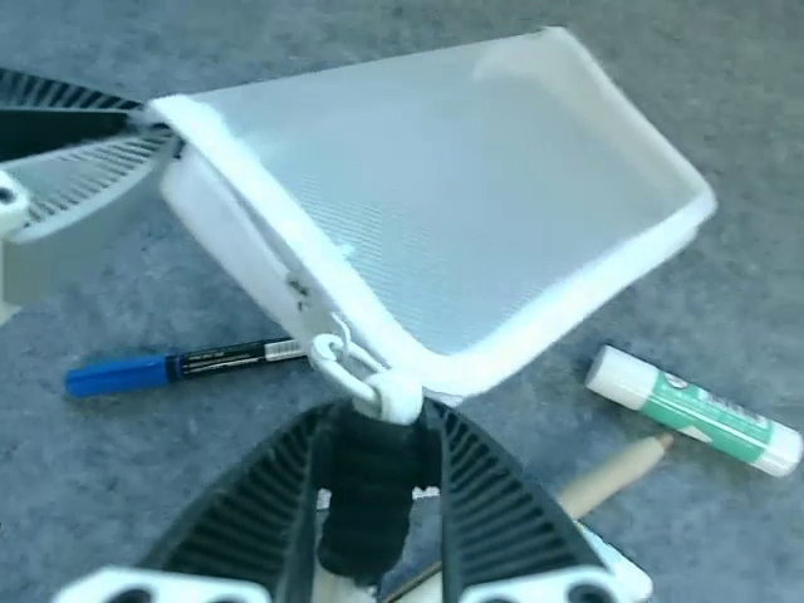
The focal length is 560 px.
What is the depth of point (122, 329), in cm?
24.0
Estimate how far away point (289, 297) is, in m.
0.15
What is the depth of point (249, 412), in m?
0.23
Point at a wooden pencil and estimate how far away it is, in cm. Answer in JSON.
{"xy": [616, 475], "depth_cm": 21.2}
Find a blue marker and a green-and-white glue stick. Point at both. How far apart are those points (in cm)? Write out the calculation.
Blue marker: pixel (177, 367), depth ≈ 22.9 cm
Green-and-white glue stick: pixel (697, 412), depth ≈ 22.1 cm
Difference across the image ≈ 20.6 cm
Depth difference = 22.9 - 22.1 = 0.8 cm
Straight-line distance = √(difference across the image² + depth difference²) = √(20.6² + 0.8²) = 20.6 cm
